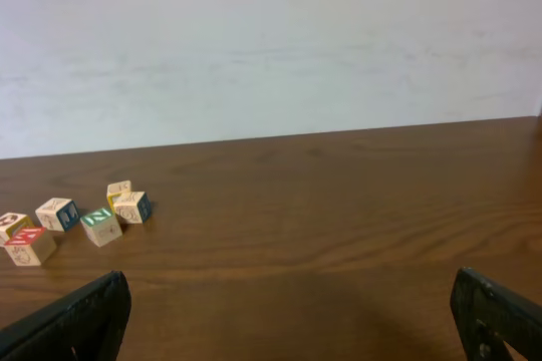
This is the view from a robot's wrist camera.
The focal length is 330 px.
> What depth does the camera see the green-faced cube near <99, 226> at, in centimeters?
about 36.5 centimeters
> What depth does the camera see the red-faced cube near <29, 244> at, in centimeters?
about 33.8 centimeters
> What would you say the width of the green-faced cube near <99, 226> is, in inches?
about 1.4 inches
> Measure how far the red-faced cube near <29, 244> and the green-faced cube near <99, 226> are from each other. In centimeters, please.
about 6.7 centimeters
